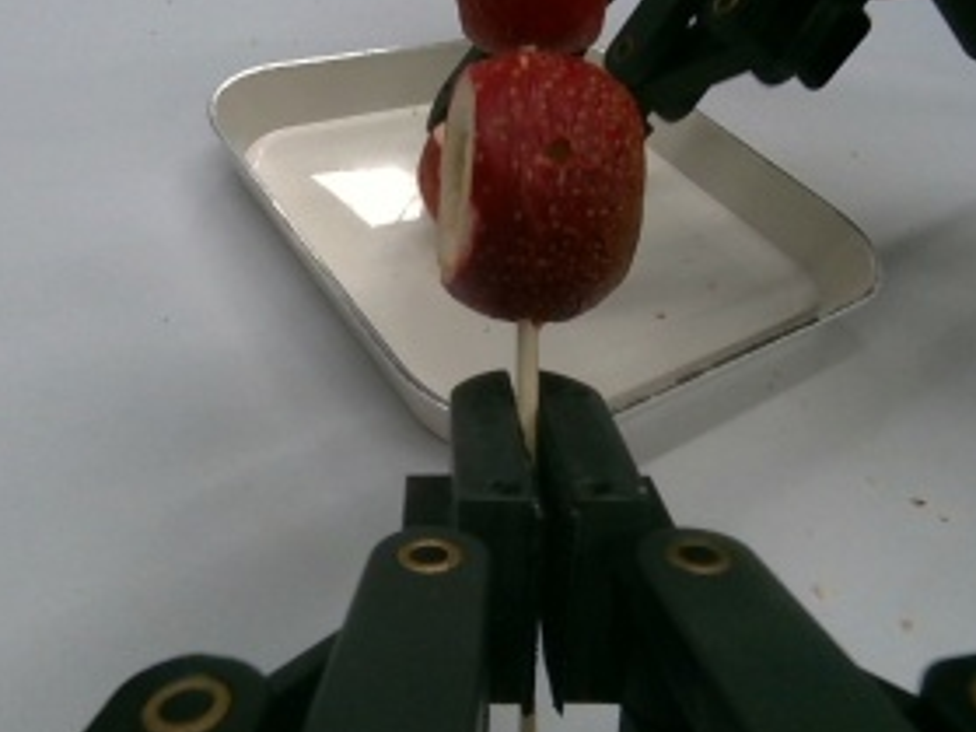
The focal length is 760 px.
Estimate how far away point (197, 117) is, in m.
0.23
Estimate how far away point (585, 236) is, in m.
0.08
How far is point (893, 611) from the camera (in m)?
0.15
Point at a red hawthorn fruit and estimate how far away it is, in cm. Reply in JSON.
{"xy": [547, 152], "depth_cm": 7.7}
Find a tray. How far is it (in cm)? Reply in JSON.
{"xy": [757, 264], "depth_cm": 22.4}
